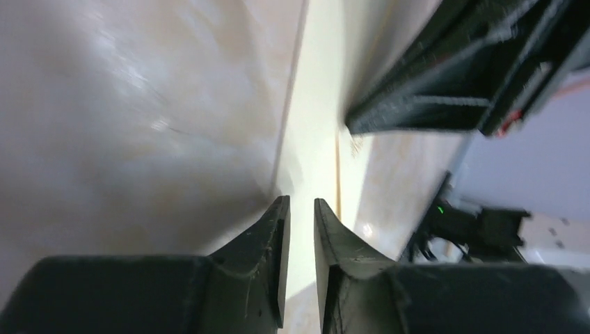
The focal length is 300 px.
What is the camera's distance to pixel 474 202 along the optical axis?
2.829ft

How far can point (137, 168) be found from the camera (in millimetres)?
93

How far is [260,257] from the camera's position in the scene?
3.02 inches

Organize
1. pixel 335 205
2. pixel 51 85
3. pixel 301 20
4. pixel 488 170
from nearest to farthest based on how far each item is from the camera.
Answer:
pixel 51 85 < pixel 301 20 < pixel 335 205 < pixel 488 170

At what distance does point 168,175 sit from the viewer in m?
0.103

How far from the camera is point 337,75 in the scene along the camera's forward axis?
0.171m

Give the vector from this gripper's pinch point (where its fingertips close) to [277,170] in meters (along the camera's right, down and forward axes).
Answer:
(-0.011, -0.017, 0.002)

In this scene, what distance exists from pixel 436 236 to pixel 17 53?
1.835 ft

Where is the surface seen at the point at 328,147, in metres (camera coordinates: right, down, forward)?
(0.018, -0.012, 0.186)

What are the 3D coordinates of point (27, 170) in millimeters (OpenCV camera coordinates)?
(-66, 1, 72)

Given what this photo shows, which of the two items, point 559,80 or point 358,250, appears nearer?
point 358,250

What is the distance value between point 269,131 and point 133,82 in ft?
0.205

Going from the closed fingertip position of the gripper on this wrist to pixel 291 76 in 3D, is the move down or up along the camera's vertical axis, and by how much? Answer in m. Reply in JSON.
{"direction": "up", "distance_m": 0.061}

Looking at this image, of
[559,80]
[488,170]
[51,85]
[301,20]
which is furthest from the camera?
[488,170]

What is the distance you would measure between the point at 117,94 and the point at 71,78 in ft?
0.036

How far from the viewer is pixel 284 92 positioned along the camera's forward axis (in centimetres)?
13.9

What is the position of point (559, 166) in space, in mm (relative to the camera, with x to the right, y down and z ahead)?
(586, -1, 670)

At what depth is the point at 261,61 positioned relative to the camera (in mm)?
123

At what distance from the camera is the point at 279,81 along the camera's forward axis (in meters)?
0.134

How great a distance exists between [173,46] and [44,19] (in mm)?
32

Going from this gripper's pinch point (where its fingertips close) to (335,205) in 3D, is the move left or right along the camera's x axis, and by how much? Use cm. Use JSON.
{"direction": "right", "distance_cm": 2.6}

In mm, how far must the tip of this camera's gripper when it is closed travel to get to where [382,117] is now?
76

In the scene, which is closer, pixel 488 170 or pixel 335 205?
pixel 335 205

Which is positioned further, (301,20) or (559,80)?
(559,80)

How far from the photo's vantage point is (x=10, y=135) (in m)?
0.068

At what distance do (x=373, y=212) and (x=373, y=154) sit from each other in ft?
0.225

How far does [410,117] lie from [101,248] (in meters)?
0.169
